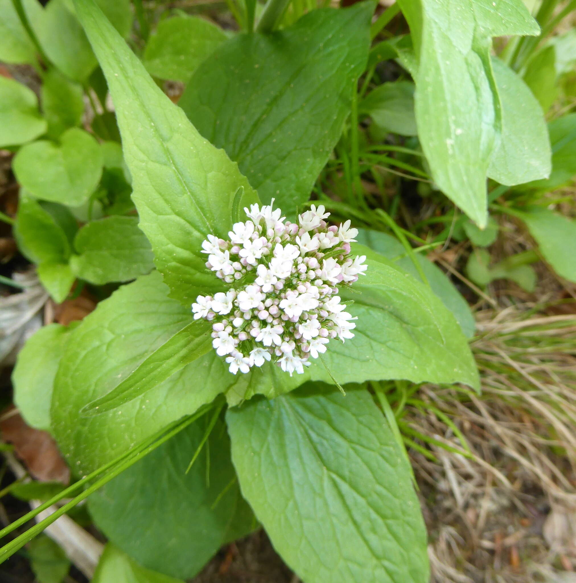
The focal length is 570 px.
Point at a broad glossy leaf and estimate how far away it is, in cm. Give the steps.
Location: (114, 362)
Endpoints: (70, 464), (174, 299)
Size in the image = sqrt((174 - 70)^2 + (464 - 299)^2) = 195 px
True size: about 5.5 cm
Depth = focal length * true size / size in the image = 570 * 5.5 / 195 = 16.1 cm
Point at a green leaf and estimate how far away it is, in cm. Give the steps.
Location: (282, 98)
Endpoints: (236, 160), (362, 2)
Size in the image = sqrt((362 - 236)^2 + (160 - 2)^2) = 202 px
True size: about 6.0 cm
Depth = focal length * true size / size in the image = 570 * 6.0 / 202 = 16.9 cm
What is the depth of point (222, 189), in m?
0.153
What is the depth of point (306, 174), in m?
0.168
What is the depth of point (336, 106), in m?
0.165
